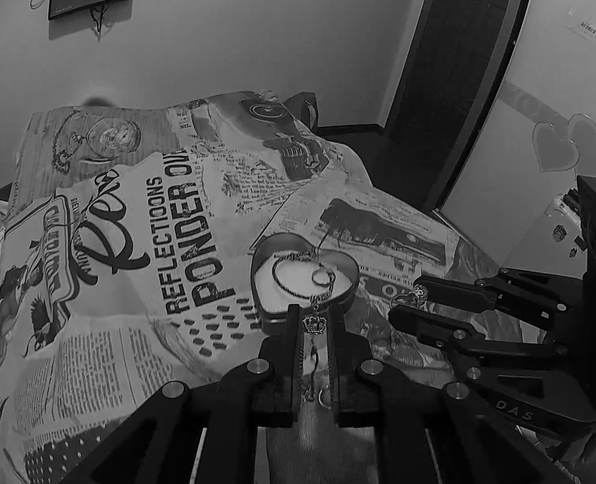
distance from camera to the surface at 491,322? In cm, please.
24
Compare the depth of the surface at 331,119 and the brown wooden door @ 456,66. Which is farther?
surface at 331,119
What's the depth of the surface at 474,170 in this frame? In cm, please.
104
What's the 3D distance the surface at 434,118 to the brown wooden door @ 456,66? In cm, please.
44
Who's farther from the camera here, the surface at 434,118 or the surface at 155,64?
surface at 434,118
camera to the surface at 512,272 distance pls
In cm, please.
15
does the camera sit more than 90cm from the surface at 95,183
No
